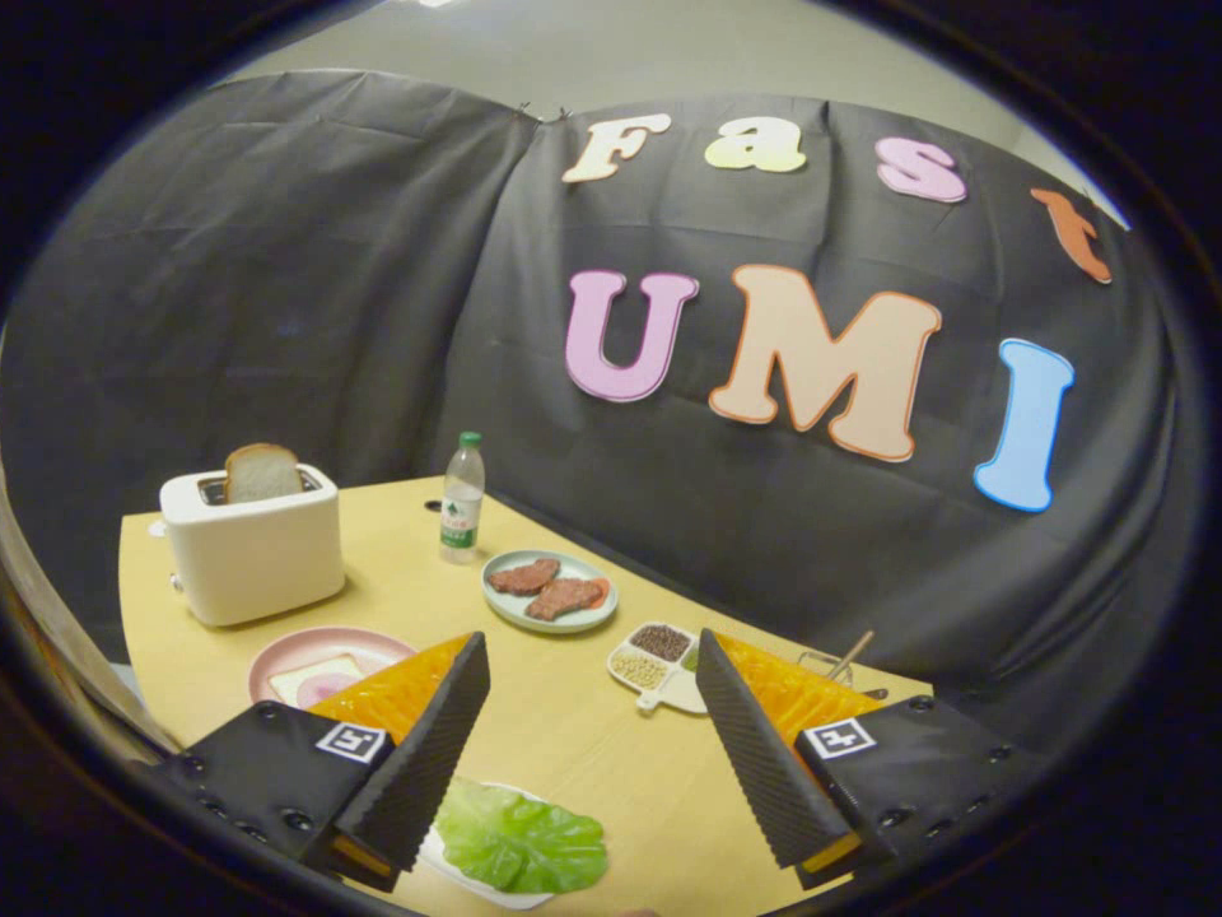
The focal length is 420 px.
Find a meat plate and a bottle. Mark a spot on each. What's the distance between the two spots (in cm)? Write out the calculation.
Meat plate: pixel (584, 619), depth ≈ 56.0 cm
Bottle: pixel (466, 473), depth ≈ 59.7 cm
Gap in the image plane ≈ 29.7 cm
Depth gap = 59.7 - 56.0 = 3.7 cm
Straight-line distance = √(gap in the image plane² + depth gap²) = √(29.7² + 3.7²) = 29.9 cm
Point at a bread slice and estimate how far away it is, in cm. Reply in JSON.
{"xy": [262, 466], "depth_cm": 37.0}
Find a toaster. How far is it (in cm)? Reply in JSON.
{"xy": [256, 549], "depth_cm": 32.6}
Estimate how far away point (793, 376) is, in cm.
58.9
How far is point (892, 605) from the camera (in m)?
0.53
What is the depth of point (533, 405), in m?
0.91
